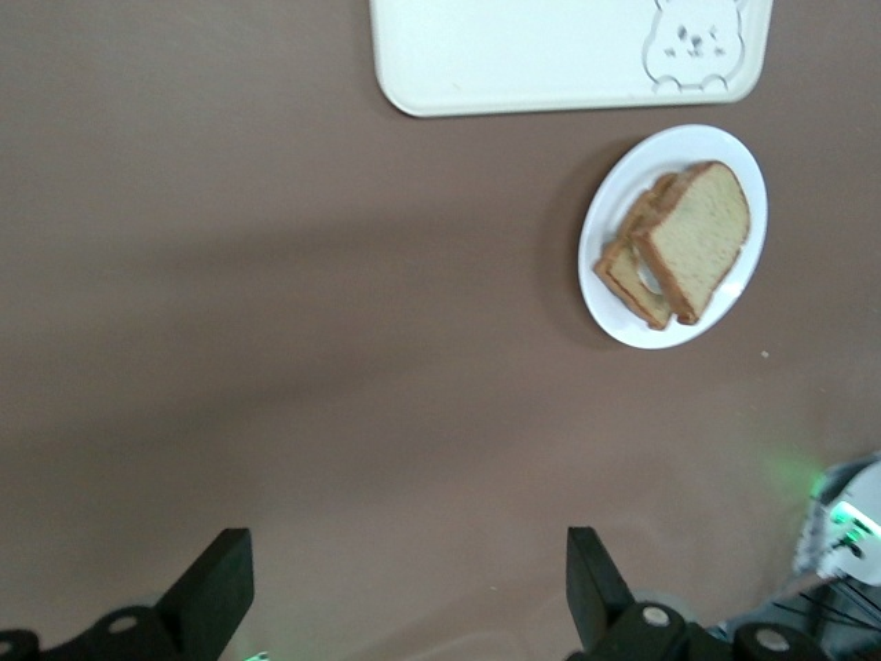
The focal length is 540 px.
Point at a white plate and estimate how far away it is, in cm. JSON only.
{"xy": [671, 150], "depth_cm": 50.1}
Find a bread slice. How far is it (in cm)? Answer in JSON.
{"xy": [690, 241], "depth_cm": 49.4}
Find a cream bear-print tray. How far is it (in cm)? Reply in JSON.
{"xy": [450, 55], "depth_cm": 42.8}
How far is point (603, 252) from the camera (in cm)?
52.3
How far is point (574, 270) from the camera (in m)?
0.54
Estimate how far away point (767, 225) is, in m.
0.60
